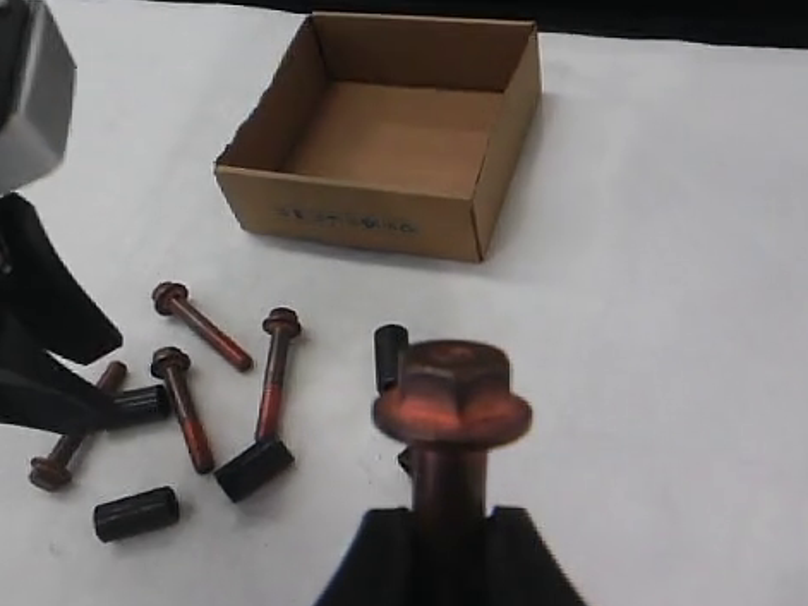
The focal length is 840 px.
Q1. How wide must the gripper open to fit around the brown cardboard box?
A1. 6.4in.

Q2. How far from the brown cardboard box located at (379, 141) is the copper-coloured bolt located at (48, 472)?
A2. 10.5in.

